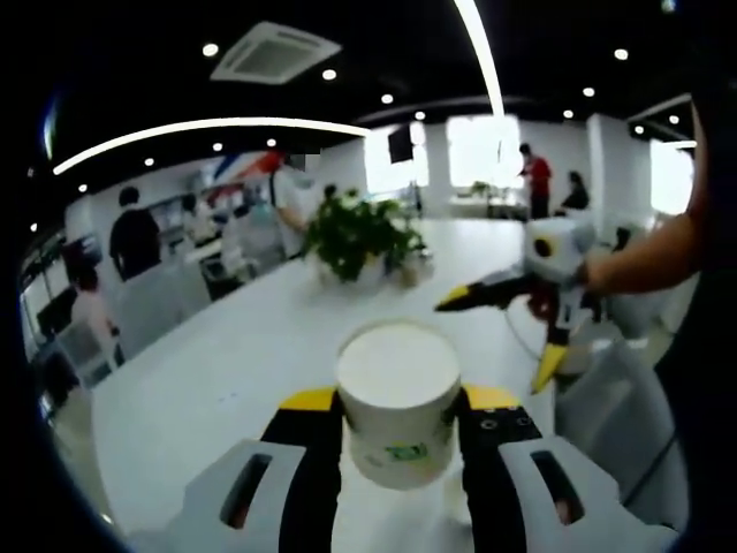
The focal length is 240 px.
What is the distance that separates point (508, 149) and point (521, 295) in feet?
16.630

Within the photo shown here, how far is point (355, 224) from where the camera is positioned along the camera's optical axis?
2.299 feet

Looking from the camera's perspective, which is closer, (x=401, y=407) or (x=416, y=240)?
(x=401, y=407)

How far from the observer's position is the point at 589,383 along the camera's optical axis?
0.870 ft

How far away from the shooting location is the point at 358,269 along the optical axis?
76.1cm

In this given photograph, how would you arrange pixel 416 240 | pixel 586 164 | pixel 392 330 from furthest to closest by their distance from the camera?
pixel 586 164, pixel 416 240, pixel 392 330

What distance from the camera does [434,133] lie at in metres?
4.545

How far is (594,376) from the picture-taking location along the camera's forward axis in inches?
10.16

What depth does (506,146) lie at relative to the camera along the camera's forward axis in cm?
399.5

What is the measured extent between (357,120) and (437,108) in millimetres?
1680

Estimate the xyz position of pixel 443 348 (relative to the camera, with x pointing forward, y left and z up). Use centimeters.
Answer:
(9.8, -2.1, -2.7)

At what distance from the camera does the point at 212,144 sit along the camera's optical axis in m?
3.274

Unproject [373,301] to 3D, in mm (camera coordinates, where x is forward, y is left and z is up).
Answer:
(742, 58, -55)

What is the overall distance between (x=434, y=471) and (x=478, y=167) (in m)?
5.290

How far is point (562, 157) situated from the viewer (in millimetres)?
3498

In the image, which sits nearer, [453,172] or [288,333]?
[288,333]

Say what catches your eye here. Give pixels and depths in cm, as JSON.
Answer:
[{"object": "potted green plant", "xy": [363, 236], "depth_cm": 70.2}, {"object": "white table", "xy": [230, 369], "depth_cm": 47.9}, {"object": "white paper cup", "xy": [397, 403], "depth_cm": 7.6}]

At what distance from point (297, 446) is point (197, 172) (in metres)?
5.403
